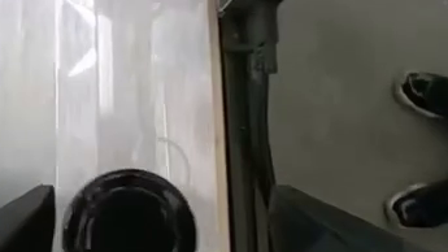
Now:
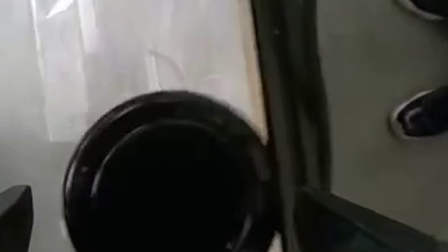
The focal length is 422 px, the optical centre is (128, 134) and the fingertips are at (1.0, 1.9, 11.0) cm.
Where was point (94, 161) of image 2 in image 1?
[84, 202]
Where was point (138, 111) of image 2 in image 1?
[121, 178]
